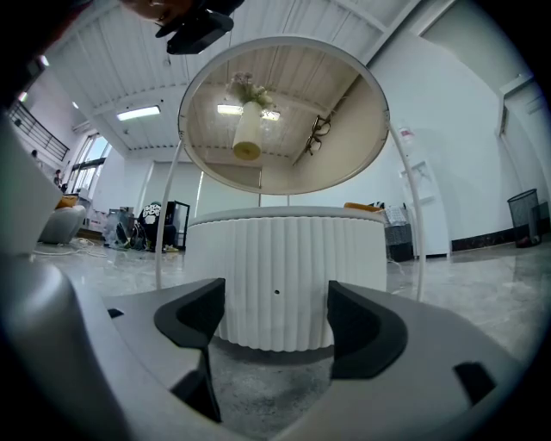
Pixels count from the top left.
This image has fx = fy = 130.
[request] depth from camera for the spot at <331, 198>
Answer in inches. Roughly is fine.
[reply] 90 inches.
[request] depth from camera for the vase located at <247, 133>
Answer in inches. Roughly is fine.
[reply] 12 inches.
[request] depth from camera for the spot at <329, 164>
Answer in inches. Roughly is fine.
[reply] 17 inches.
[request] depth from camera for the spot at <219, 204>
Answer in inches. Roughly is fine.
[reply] 136 inches.
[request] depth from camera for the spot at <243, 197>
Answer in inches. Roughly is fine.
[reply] 145 inches.
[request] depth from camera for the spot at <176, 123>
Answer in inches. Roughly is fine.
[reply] 93 inches.
